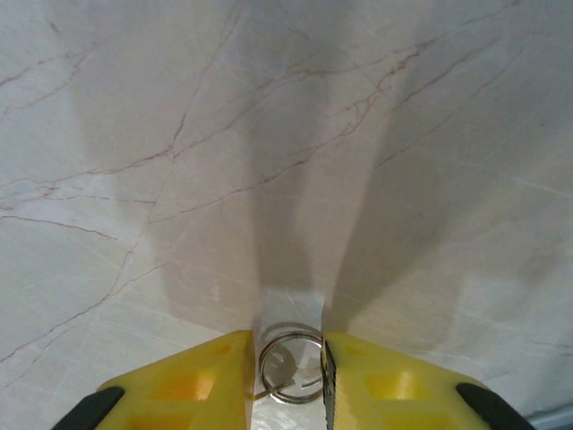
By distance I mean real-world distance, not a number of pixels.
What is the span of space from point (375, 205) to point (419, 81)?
2.6cm

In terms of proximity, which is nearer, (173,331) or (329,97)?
(329,97)

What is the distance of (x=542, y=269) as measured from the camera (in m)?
0.079

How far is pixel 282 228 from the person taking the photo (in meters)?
0.083

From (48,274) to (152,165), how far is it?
50 mm

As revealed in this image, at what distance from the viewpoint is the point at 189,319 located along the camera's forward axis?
0.324 feet

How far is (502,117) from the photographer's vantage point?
2.63 inches

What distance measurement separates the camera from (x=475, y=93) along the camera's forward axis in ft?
0.215

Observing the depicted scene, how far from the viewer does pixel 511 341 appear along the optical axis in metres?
0.088

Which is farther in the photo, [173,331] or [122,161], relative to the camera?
[173,331]

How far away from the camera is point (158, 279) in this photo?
94mm

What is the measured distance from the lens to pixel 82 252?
0.094 meters

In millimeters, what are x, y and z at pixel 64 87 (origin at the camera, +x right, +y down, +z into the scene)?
(-47, -28, 75)

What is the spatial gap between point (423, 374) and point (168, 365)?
5.1cm

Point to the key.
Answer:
(327,386)

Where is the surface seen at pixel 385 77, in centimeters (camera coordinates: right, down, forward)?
(2.0, -2.6, 6.6)

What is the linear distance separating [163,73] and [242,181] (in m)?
0.027
